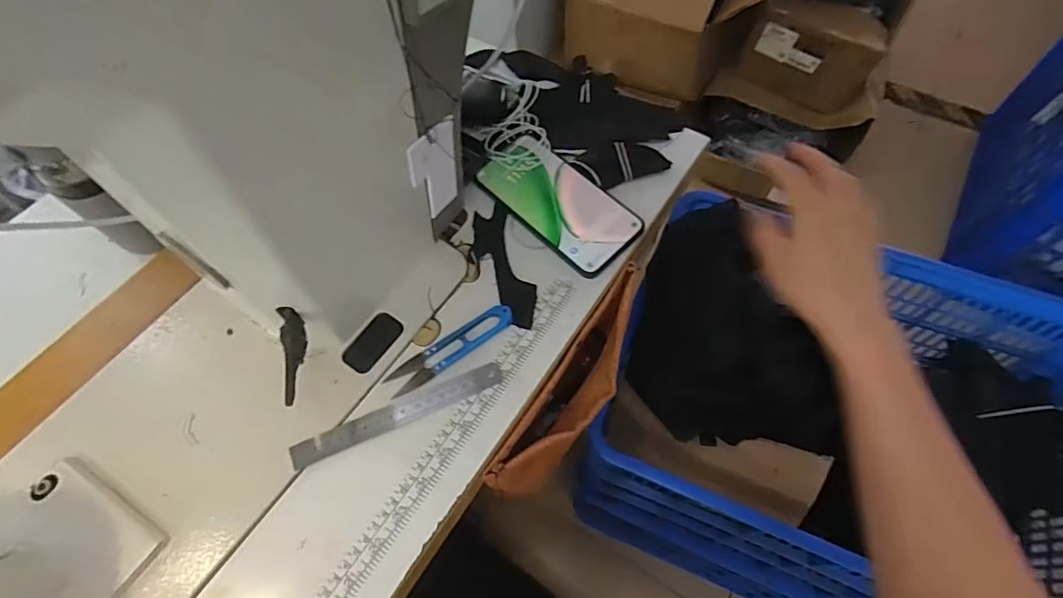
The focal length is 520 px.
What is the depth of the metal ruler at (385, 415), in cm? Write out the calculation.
Edges: (290, 459), (500, 369)
Real size across the view: about 18.1 cm
Size in the image = sqrt((500 - 290)^2 + (459 - 369)^2) = 228 px
Distance from the camera = focal length * real size / size in the image = 520 * 18.1 / 228 = 41.3 cm
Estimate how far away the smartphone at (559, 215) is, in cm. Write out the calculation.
Edges: (491, 158), (611, 261)
Real size across the view: about 15.0 cm
Size in the image = sqrt((611 - 491)^2 + (261 - 158)^2) = 158 px
Distance from the camera = focal length * real size / size in the image = 520 * 15.0 / 158 = 49.4 cm
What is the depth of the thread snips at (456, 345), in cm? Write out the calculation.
Edges: (393, 396), (512, 316)
Real size across the view: about 11.9 cm
Size in the image = sqrt((512 - 393)^2 + (396 - 316)^2) = 143 px
Distance from the camera = focal length * real size / size in the image = 520 * 11.9 / 143 = 43.3 cm
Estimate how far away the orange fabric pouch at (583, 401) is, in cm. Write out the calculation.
Edges: (642, 273), (493, 491)
Real size across the view: about 23.5 cm
Size in the image = sqrt((642 - 493)^2 + (491 - 273)^2) = 264 px
Distance from the camera = focal length * real size / size in the image = 520 * 23.5 / 264 = 46.3 cm
